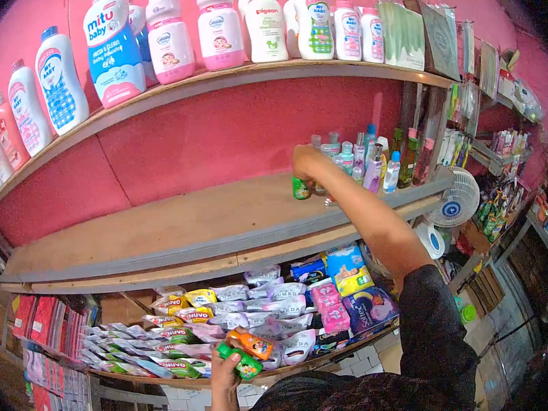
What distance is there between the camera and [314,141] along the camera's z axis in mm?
550

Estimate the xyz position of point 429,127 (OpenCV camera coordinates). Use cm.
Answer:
(53.7, -26.3, 53.7)

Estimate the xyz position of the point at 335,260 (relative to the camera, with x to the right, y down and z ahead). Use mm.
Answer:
(215, 193, 697)

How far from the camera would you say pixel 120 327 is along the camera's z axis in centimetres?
54.8

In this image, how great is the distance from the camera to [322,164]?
364 mm

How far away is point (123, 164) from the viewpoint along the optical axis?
0.507m

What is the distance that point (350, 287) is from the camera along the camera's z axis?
0.640 m

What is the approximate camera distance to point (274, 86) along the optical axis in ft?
1.742

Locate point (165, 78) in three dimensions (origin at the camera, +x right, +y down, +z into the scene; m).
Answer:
(-0.159, -0.190, 0.240)

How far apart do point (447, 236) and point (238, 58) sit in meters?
1.628

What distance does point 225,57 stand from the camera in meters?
0.241

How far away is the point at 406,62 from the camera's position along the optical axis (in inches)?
12.25

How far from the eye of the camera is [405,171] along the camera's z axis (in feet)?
1.786
